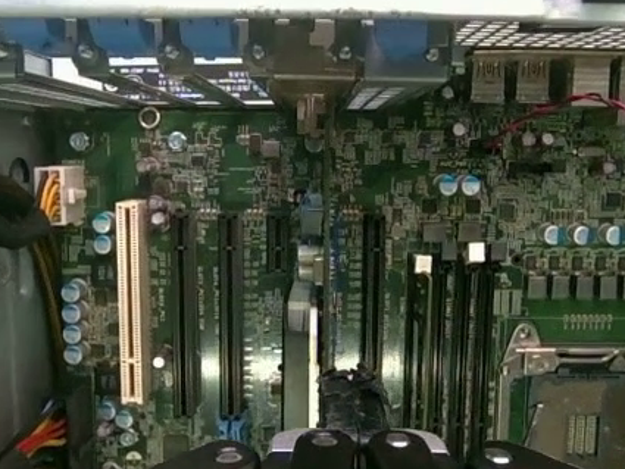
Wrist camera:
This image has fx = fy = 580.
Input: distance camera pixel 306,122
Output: It's 17.5 cm away.
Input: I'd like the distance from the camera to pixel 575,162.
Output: 24.5 cm from the camera.
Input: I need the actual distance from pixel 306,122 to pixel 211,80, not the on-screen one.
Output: It's about 3.4 cm.
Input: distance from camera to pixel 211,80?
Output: About 15.4 cm from the camera.
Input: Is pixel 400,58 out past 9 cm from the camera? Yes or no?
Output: yes
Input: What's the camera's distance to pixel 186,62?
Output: About 13.5 cm from the camera.
